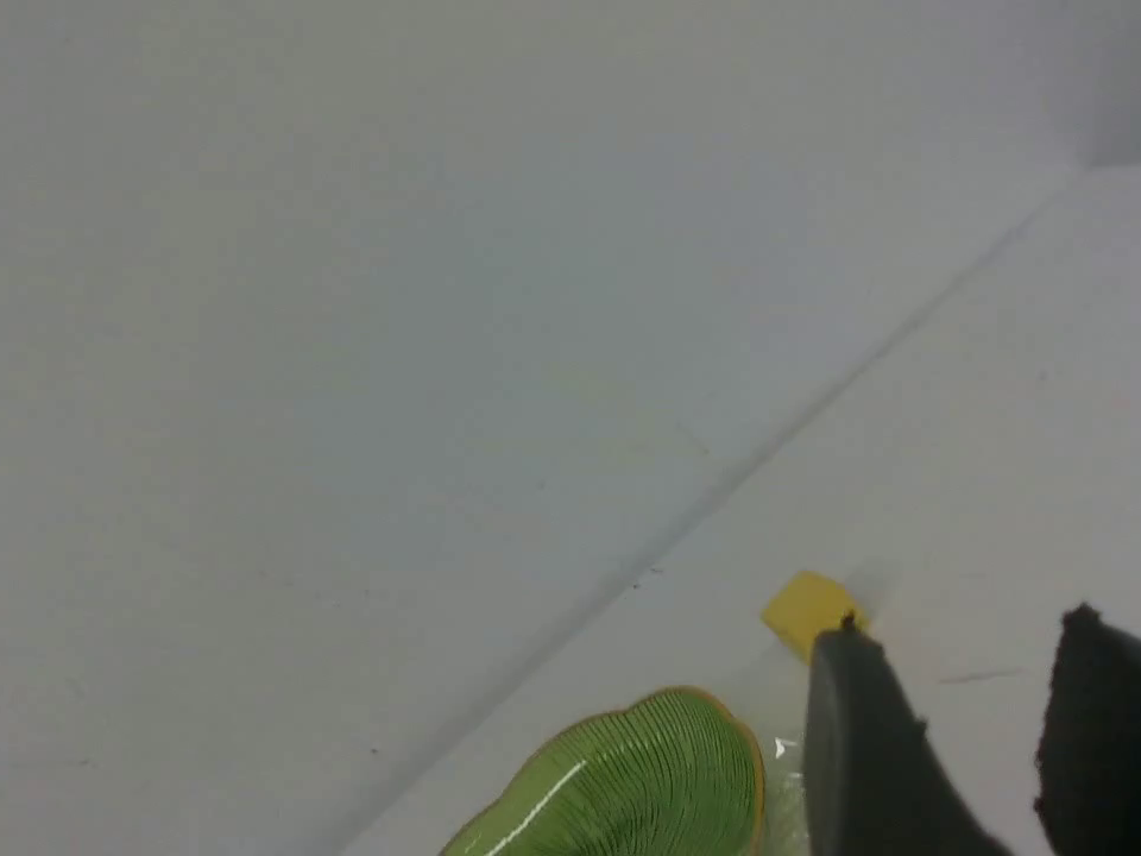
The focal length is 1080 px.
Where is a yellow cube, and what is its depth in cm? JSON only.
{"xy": [806, 610], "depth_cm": 52.9}
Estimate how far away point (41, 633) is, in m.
0.76
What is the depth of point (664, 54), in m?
0.70
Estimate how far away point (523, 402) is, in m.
0.77
